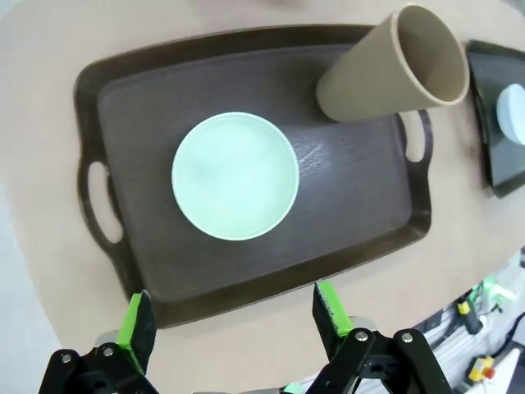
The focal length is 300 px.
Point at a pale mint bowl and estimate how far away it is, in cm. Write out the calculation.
Pixel: (235, 167)
Opposite edges: (171, 176), (299, 176)
Size in pixels = 299 - 171 = 128 px
Real size: about 11.6 cm
Depth = focal length * real size / size in pixels = 300 * 11.6 / 128 = 27.2 cm
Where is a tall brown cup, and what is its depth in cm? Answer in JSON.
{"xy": [432, 70], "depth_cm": 22.4}
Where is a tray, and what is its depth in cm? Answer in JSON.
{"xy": [362, 207], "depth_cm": 35.6}
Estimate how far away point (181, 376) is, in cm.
32.8
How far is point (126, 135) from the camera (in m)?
0.287
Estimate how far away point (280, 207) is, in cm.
27.9
